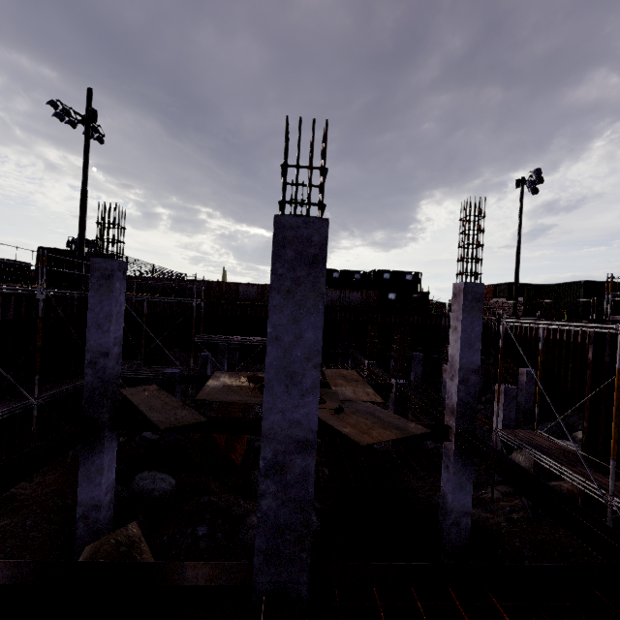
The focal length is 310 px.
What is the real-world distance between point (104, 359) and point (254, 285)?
27443mm

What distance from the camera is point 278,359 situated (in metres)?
3.36

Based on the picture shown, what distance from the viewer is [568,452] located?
952cm

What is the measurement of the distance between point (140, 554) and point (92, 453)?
3450 mm

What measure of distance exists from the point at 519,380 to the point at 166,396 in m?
20.5

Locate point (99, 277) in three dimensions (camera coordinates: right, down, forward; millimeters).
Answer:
(-5469, -842, 8047)

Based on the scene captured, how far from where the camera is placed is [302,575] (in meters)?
3.40

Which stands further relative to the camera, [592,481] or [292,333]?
[592,481]

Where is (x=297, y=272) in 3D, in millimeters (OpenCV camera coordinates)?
(-132, -405, 3369)

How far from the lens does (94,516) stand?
8086 millimetres

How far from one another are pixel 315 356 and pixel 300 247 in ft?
3.91

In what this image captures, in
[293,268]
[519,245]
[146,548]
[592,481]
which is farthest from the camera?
[519,245]

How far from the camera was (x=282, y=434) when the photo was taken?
11.1 ft

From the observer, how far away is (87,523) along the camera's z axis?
808 cm

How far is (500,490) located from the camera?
1210 centimetres

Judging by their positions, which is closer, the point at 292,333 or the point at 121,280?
the point at 292,333

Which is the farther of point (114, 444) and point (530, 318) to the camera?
point (530, 318)

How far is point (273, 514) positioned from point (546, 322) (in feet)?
31.5

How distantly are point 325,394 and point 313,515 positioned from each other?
4108mm

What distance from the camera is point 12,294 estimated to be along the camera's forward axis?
11719 millimetres

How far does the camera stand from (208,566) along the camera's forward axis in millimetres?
3721

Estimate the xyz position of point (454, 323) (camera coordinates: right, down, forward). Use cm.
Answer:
(420, 38, 900)

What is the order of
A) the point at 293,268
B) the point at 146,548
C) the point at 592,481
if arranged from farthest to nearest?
1. the point at 592,481
2. the point at 146,548
3. the point at 293,268
